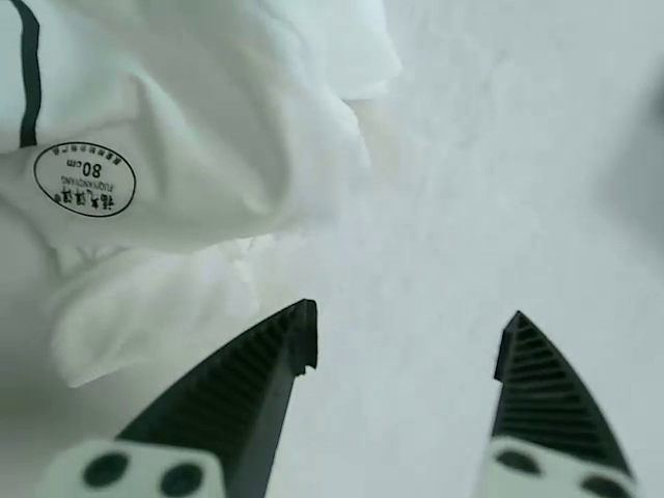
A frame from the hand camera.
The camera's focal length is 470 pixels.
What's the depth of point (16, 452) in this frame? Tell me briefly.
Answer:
Depth: 0.188 meters.
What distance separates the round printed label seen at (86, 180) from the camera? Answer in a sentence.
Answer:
I'd say 0.170 meters.
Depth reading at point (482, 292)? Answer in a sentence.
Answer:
Its depth is about 0.195 meters.
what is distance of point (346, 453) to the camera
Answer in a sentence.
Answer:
Its depth is about 0.202 meters.
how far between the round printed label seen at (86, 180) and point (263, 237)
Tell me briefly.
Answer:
Looks like 0.066 meters.
